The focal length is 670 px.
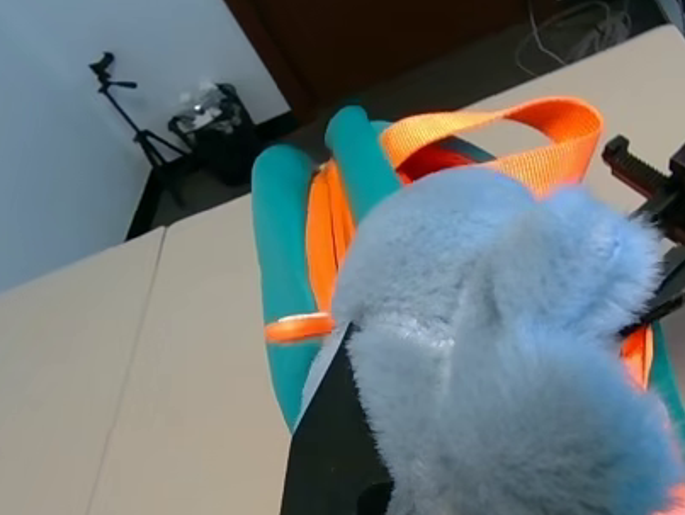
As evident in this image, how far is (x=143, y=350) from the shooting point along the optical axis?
653 mm

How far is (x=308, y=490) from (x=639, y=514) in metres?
0.039

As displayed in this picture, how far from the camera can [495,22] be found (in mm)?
2117

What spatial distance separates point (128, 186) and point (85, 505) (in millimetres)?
1946

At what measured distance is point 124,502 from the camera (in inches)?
20.84

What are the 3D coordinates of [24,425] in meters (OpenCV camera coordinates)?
(-0.301, 0.161, 0.647)

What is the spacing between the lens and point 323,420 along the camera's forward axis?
0.297ft

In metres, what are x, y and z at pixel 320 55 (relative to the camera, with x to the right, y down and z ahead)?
(-0.066, -0.636, 2.170)

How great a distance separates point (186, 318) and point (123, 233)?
5.565 feet

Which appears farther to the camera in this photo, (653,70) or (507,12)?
(507,12)

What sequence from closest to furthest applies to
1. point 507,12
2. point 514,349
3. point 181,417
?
1. point 514,349
2. point 181,417
3. point 507,12

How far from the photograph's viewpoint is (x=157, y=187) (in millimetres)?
2477

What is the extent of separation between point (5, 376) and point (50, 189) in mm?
1404

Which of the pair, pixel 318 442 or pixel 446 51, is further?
pixel 446 51

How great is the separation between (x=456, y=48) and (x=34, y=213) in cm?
135.3

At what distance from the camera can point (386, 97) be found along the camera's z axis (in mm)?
2209

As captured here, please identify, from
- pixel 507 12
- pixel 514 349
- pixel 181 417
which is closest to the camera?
pixel 514 349

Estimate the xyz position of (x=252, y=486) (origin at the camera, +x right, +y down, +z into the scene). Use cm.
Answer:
(-6.6, 16.9, 48.8)

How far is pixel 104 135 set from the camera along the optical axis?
232.2cm

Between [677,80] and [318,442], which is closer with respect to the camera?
[318,442]

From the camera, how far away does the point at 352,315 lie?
0.103 metres

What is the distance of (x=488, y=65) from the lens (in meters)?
2.071

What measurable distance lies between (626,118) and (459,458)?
22.99 inches
